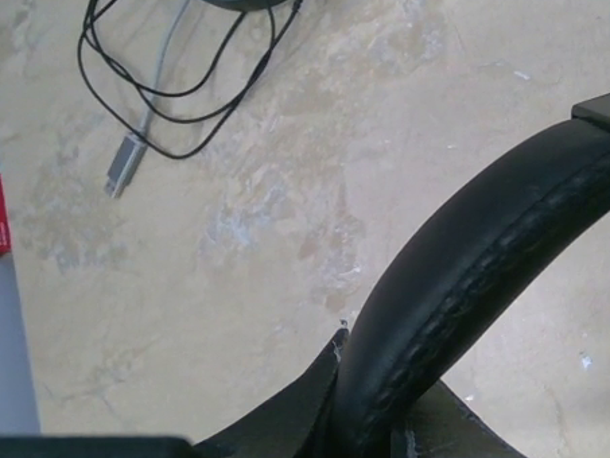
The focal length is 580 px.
In the actual world, pixel (53, 93) is how far from pixel (28, 252)?
A. 5.0 in
B. 16.8 in
C. 9.2 in
D. 30.8 in
Answer: A.
What's the distance from my viewpoint to pixel (488, 350)?
A. 5.7 in
B. 11.5 in
C. 23.2 in
Answer: B.
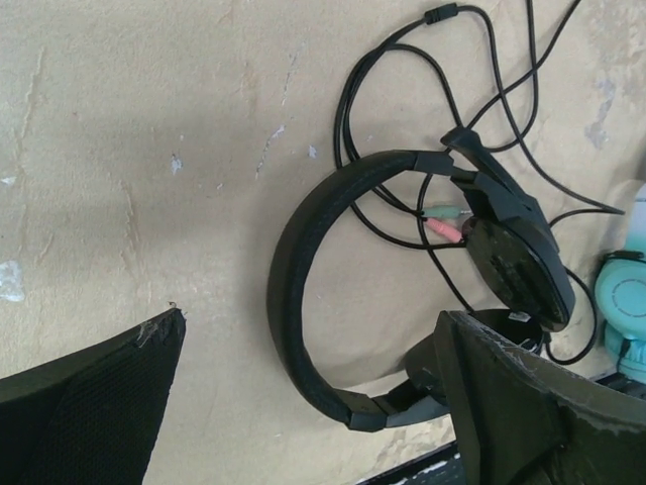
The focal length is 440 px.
In the actual world, pixel (174, 413) is how far from pixel (159, 333)?
A. 10.3 in
B. 2.3 in
C. 4.8 in
D. 22.0 in
Answer: C.
What's the distance from my viewpoint to pixel (76, 455)?
A. 7.1 in
B. 28.8 in
C. 14.3 in
D. 3.5 in
Answer: D.
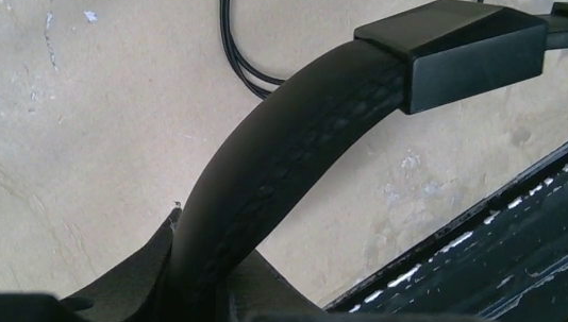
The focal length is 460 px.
In the actual world, pixel (238, 265) is how far from pixel (341, 136)?
A. 2.1 in
B. 1.3 in
C. 3.4 in
Answer: B.
What's the distance from my viewpoint to pixel (154, 47)?
A. 33.4 in
B. 5.1 in
C. 17.8 in
D. 9.5 in
Answer: D.
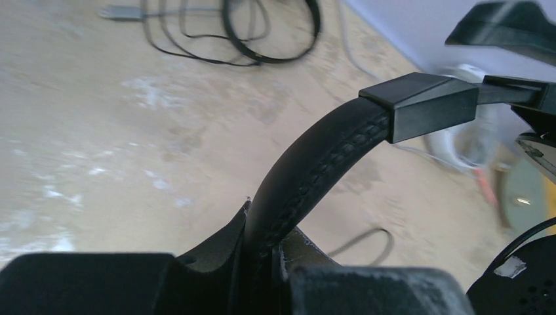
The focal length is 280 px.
In the actual world, pixel (389, 139) is how far from pixel (62, 27)?
A. 16.6 in
B. 8.1 in
Answer: A.
What's the distance from my viewpoint to pixel (462, 154)?
A. 23.7 in
B. 14.6 in
C. 9.0 in
Answer: A.
